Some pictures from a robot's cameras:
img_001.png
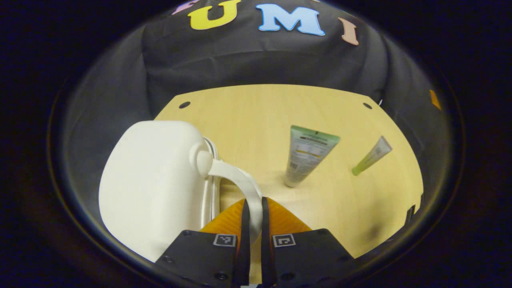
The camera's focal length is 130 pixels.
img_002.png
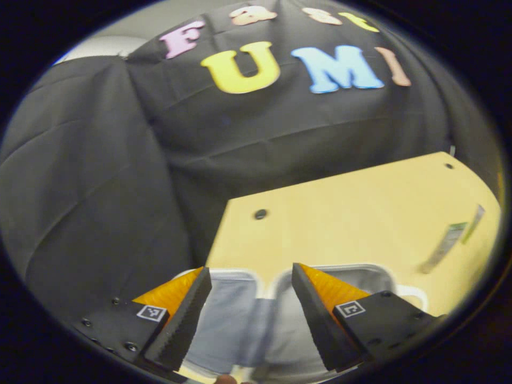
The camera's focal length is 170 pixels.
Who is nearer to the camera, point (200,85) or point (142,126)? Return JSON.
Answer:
{"estimate": "point (200,85)"}
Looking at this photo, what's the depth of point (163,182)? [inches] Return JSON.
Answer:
{"estimate_in": 39.2}
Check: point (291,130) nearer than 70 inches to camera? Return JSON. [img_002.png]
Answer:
{"estimate": true}
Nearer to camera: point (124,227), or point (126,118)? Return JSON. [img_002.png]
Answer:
{"estimate": "point (124,227)"}
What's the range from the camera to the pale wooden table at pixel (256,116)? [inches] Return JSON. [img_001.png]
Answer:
{"estimate_in": 17.0}
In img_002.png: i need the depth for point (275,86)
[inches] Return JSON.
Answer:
{"estimate_in": 27.5}
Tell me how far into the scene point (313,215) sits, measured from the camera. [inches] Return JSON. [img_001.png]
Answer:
{"estimate_in": 8.6}
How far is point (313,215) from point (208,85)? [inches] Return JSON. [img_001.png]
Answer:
{"estimate_in": 38.4}
